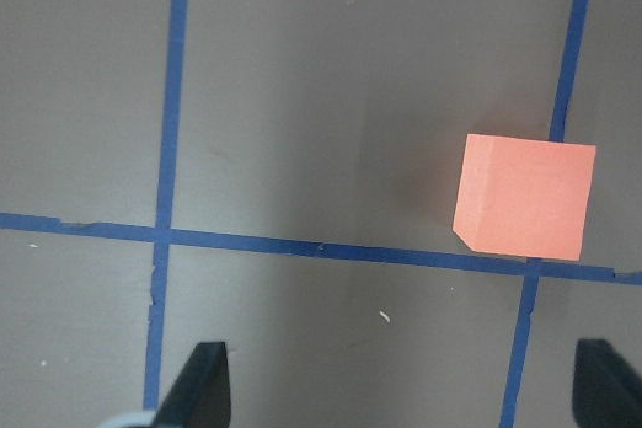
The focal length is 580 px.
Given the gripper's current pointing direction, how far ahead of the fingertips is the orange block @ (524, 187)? approximately 15.7 cm
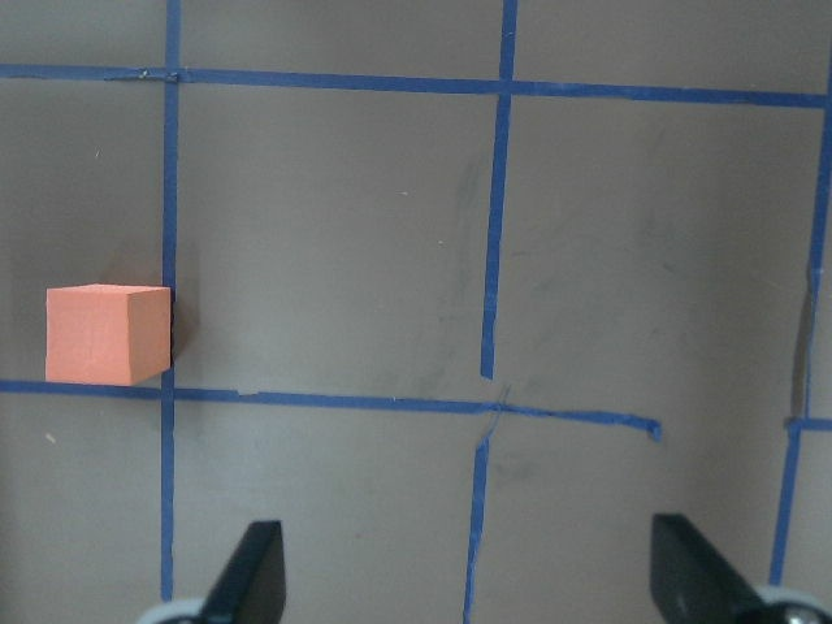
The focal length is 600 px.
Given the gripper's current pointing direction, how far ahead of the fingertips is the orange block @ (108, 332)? approximately 24.4 cm
